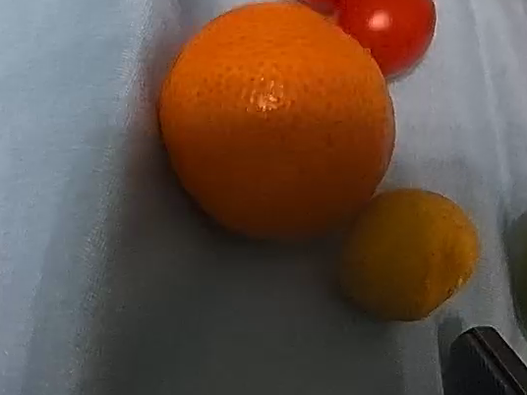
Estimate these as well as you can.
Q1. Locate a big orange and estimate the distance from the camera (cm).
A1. [273, 119], 9cm

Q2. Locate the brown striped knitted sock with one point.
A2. I can't tell, because I don't see any brown striped knitted sock.

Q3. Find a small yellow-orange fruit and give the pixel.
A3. [408, 253]

